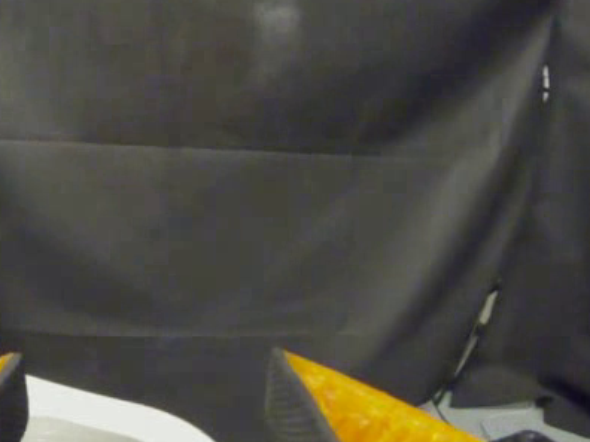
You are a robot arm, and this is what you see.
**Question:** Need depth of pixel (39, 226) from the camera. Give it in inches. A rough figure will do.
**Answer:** 27 in.

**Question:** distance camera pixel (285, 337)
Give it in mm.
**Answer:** 874 mm.

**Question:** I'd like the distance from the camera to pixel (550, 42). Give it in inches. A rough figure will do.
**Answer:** 36 in.

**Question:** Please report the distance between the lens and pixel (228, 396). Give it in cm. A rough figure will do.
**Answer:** 87 cm.

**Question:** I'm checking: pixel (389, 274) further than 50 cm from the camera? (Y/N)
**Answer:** Y.

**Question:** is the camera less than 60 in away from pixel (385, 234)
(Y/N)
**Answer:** Y.

